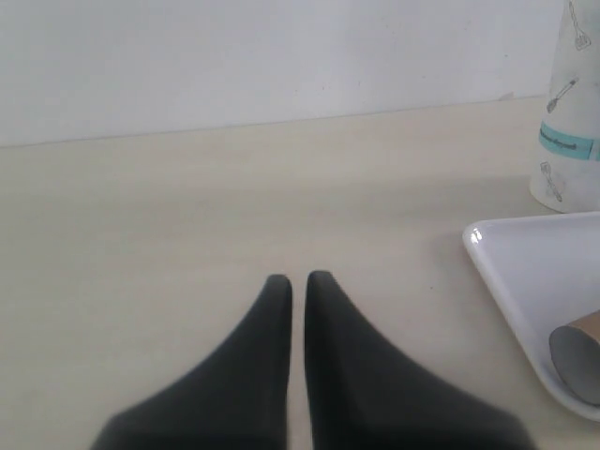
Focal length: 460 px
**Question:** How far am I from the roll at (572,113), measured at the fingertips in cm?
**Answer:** 37.9 cm.

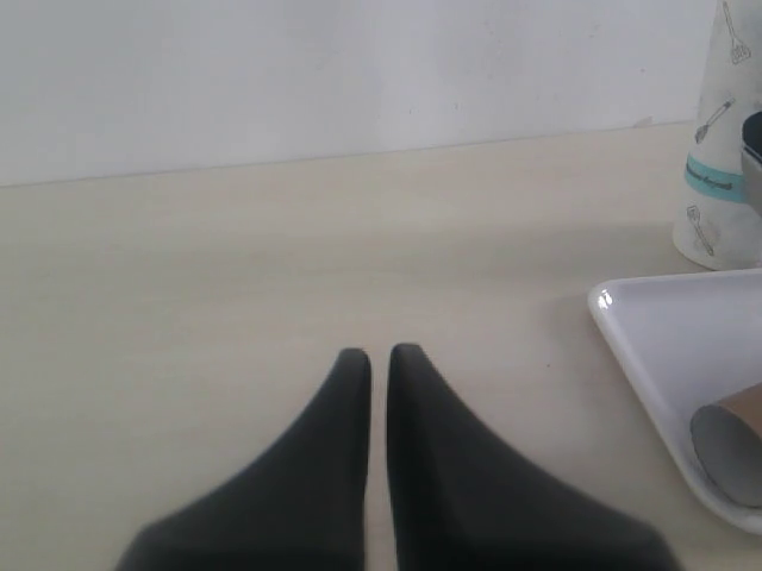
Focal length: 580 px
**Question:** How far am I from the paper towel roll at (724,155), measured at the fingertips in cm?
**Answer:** 38.1 cm.

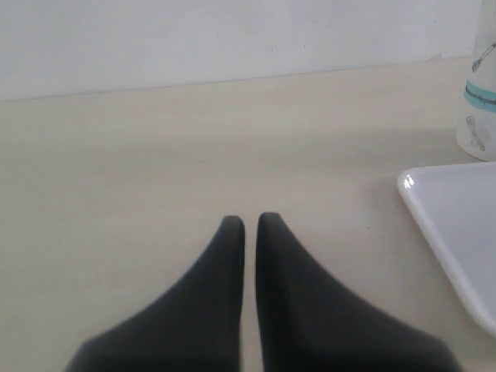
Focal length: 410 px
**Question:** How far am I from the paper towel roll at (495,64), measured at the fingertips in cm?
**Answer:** 37.6 cm.

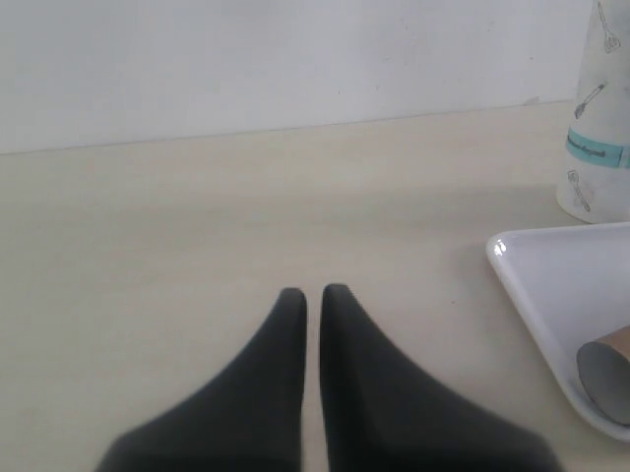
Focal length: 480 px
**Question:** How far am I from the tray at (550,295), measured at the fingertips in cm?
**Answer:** 29.2 cm.

